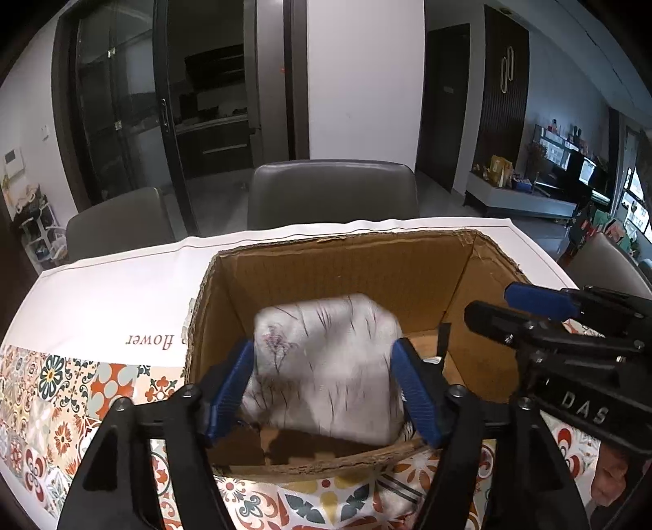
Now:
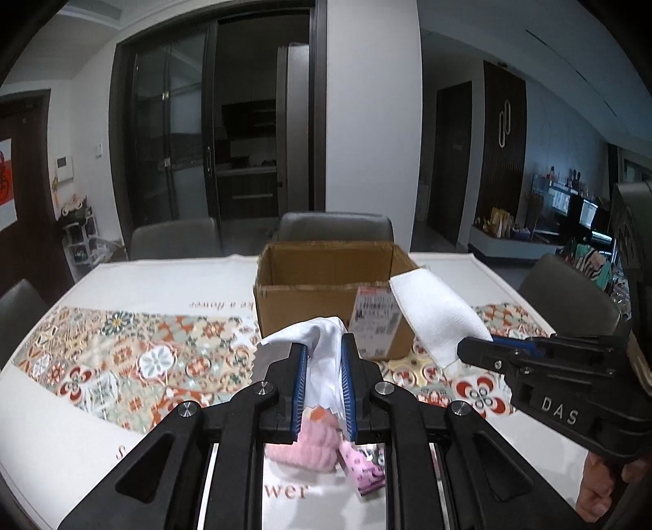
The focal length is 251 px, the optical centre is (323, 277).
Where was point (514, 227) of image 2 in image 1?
[515, 177]
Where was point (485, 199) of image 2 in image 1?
[484, 146]
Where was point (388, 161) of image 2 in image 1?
[384, 98]
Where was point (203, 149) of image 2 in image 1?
[159, 106]
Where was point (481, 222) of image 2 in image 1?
[481, 170]
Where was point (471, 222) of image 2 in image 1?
[469, 169]
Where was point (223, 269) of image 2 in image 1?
[172, 264]
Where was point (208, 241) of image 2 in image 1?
[153, 220]
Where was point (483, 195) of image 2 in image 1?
[482, 141]
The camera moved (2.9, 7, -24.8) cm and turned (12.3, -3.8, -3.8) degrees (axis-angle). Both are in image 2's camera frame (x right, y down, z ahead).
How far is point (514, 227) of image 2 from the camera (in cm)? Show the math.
Match in image 1: (515, 177)
Lens distortion: too large to triangulate
Depth ~ 211.0 cm
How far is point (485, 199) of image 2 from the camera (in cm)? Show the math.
Match in image 1: (484, 146)
Lens distortion: too large to triangulate
Depth ~ 218.8 cm
